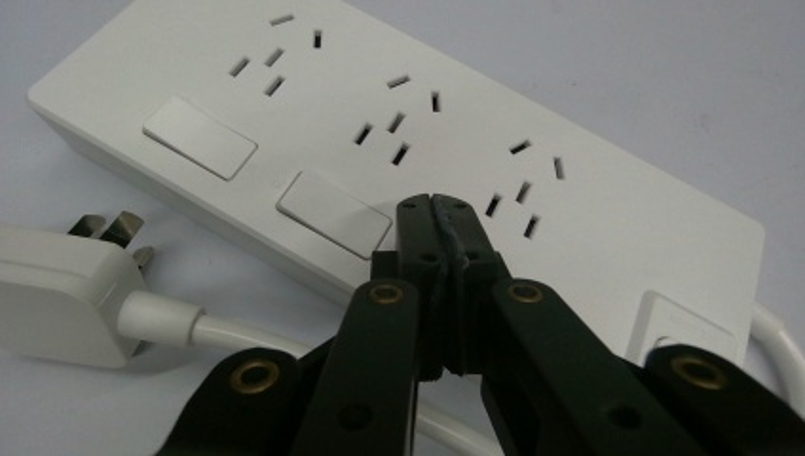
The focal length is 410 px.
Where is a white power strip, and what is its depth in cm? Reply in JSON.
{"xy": [272, 109], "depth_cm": 12.2}
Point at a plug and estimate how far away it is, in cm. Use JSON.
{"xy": [71, 276], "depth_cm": 8.8}
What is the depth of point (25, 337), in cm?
10.0
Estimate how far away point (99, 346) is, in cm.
10.0
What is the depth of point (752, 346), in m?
0.14
